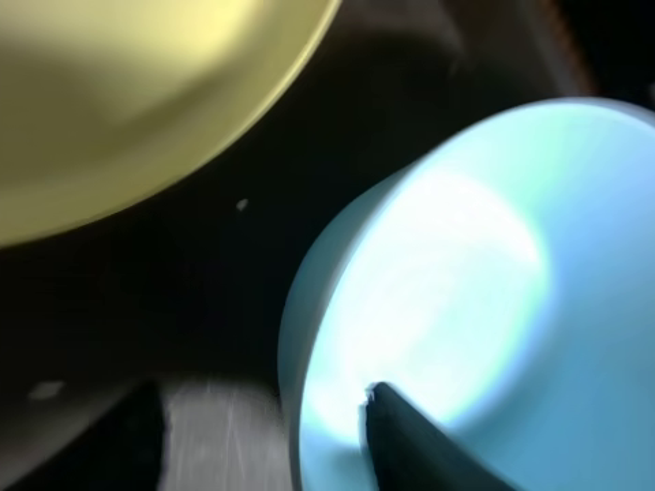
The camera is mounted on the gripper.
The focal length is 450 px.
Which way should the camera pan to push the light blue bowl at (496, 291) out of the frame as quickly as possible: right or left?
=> left
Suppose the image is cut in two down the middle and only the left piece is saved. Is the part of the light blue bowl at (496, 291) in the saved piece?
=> no
